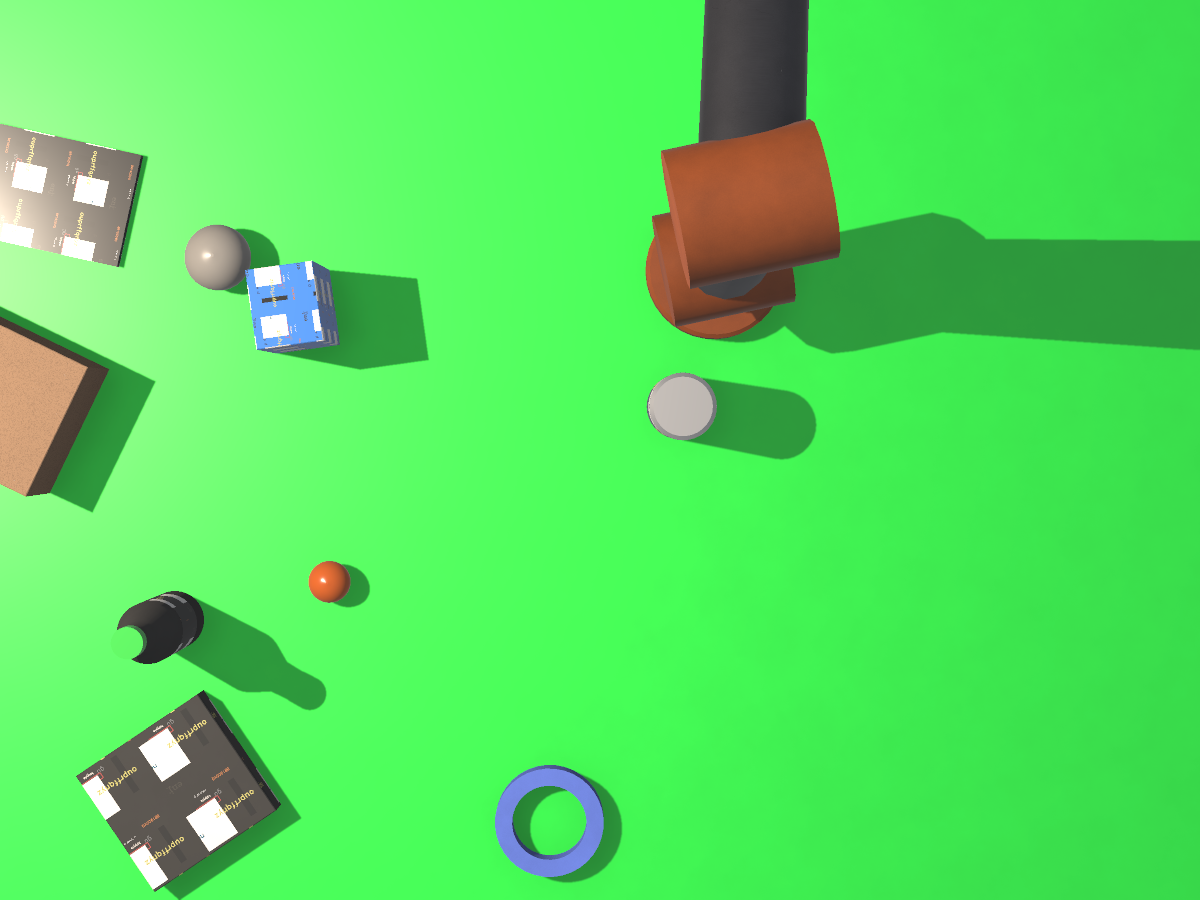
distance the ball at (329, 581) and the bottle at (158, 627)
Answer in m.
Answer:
0.20 metres
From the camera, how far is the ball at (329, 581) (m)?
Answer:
2.22 metres
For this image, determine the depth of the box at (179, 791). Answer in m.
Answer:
2.23 metres
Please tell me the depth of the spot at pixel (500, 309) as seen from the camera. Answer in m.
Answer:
2.26 metres
